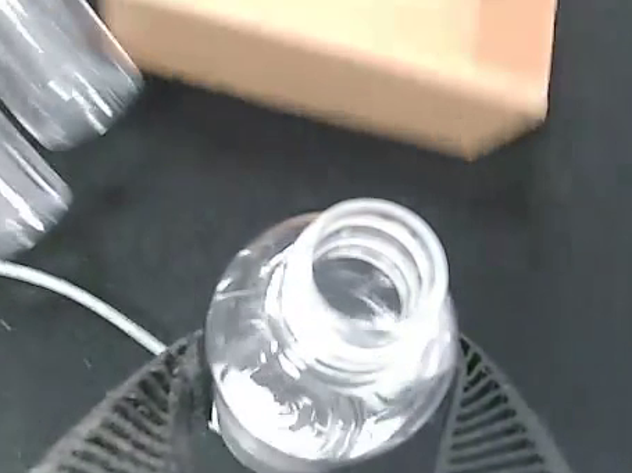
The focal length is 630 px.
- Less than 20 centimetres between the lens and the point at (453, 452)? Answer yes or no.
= yes
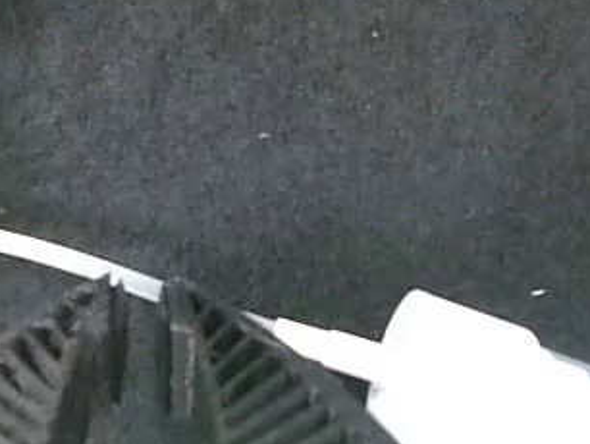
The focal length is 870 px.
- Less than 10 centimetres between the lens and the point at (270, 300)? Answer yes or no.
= no
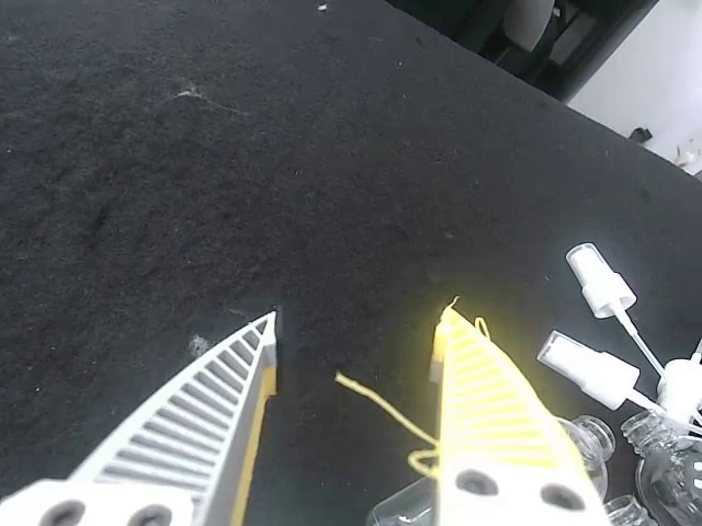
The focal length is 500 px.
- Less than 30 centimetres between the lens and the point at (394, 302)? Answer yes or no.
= yes
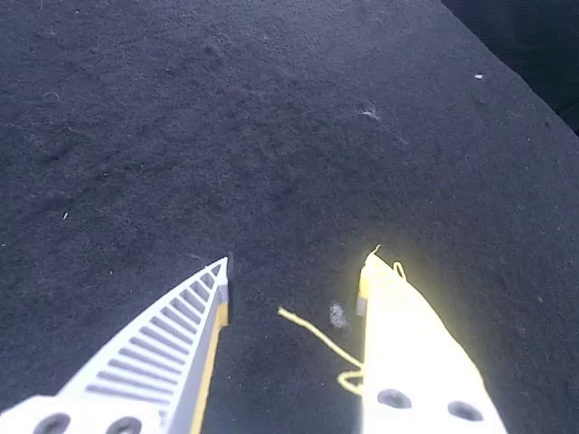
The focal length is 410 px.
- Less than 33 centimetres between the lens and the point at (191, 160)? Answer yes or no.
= yes
